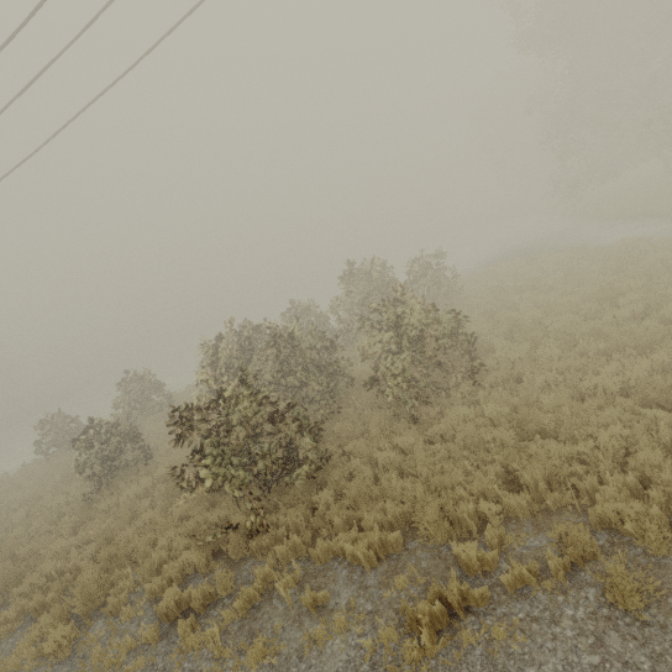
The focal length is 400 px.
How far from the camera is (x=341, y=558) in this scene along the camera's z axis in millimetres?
6595

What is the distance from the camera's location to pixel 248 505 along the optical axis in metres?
7.89

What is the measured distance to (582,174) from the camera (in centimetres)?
2671

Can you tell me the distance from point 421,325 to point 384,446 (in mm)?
2937

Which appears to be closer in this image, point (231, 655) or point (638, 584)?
point (638, 584)

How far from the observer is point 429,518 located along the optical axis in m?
6.03

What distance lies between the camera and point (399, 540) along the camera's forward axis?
6299mm

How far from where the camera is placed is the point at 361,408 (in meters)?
11.2

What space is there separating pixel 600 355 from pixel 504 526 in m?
5.54

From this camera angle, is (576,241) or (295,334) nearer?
(295,334)

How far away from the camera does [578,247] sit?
18875 mm

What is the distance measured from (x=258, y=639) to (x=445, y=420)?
539 cm

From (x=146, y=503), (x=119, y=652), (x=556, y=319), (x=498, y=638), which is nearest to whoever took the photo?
(x=498, y=638)

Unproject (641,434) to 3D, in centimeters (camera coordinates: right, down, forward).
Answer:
(478, 152, 661)

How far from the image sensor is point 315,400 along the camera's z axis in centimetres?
1139

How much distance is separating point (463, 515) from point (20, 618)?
31.2 ft

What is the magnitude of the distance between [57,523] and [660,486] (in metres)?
15.7

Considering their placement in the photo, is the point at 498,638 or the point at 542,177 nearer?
the point at 498,638

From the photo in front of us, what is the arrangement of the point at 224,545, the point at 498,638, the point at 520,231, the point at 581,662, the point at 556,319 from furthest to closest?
the point at 520,231 → the point at 556,319 → the point at 224,545 → the point at 498,638 → the point at 581,662

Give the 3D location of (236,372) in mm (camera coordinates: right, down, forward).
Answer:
(-3269, 1154, 12745)

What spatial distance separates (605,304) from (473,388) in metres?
4.92
